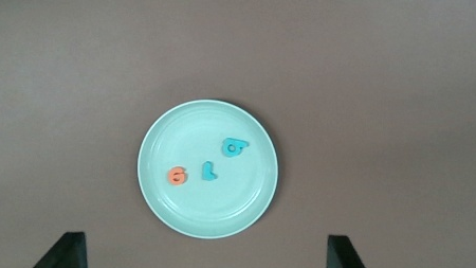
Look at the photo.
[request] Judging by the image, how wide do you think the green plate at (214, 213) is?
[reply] 20.1 centimeters
